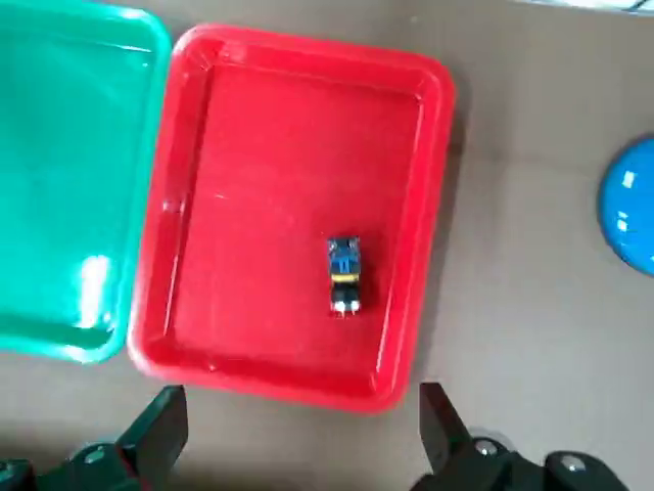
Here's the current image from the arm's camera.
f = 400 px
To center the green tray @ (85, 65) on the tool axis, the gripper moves 23.6 cm left and 20.7 cm up.
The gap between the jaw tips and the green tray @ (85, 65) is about 40.9 cm.
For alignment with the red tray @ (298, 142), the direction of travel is left.
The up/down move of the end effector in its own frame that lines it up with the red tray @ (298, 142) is 13.0 cm up.
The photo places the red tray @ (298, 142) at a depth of 39.0 cm.
